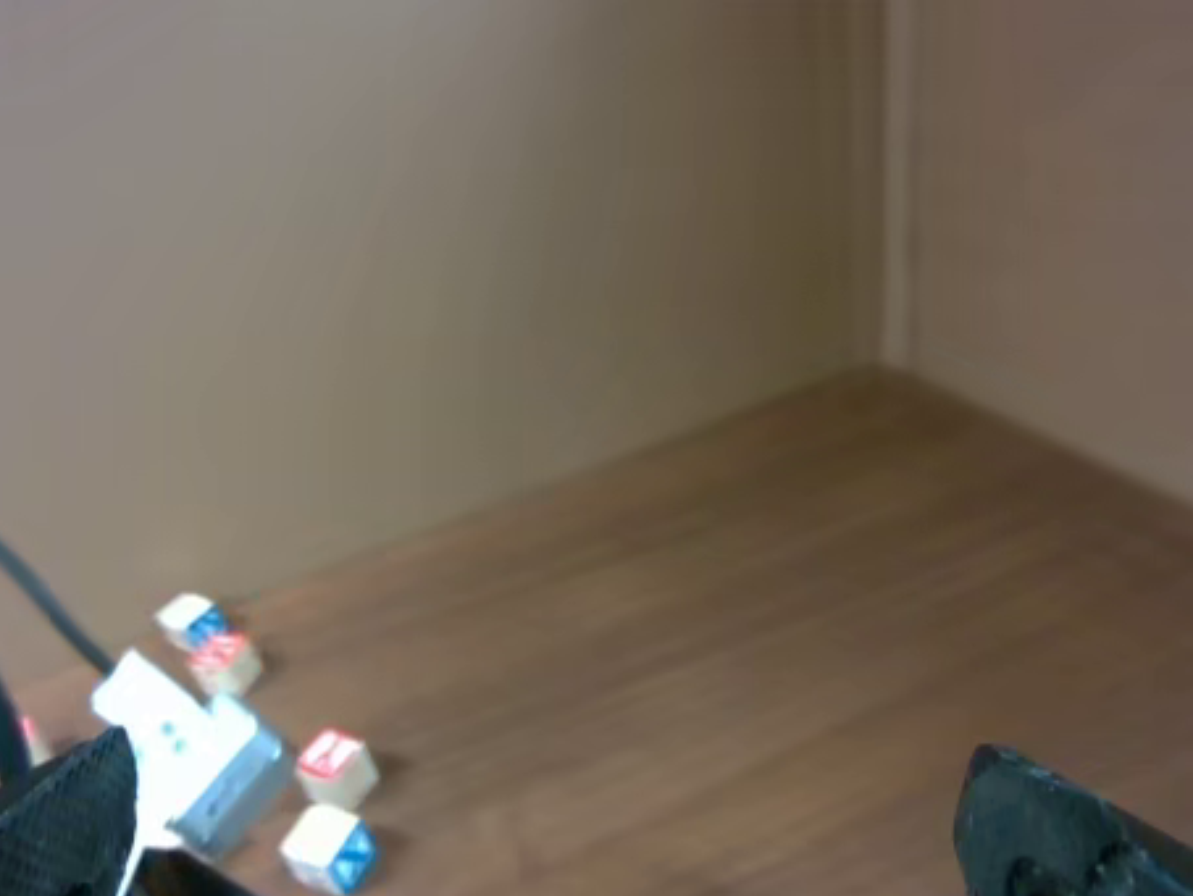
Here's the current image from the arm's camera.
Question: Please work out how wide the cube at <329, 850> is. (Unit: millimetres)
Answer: 43 mm

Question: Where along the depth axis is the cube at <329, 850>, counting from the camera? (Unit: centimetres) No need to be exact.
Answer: 43 cm

